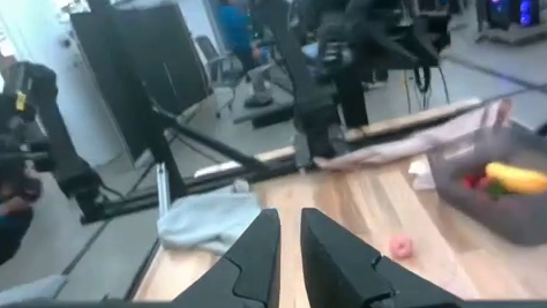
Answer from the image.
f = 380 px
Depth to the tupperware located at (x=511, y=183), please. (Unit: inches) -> 22.5
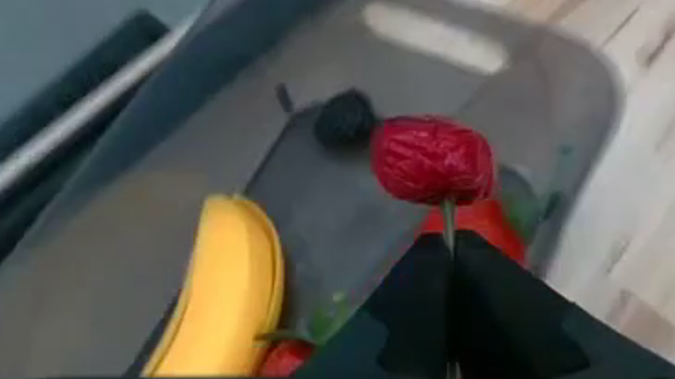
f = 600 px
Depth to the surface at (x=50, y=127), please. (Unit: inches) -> 11.1
